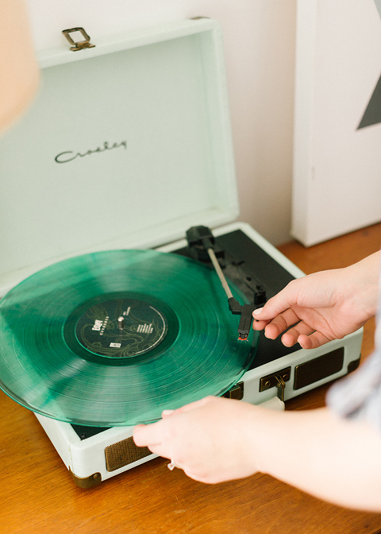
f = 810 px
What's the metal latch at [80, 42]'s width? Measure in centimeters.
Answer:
The metal latch at [80, 42]: about 2.6 cm.
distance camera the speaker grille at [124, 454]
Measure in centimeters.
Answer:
Close to 81.1 cm.
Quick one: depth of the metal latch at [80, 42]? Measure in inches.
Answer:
I'd say 35.8 in.
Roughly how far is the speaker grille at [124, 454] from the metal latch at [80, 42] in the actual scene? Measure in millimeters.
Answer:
It's about 453 mm.
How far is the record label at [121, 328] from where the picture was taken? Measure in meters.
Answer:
It's about 0.890 m away.
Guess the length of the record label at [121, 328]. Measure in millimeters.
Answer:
101 mm or so.
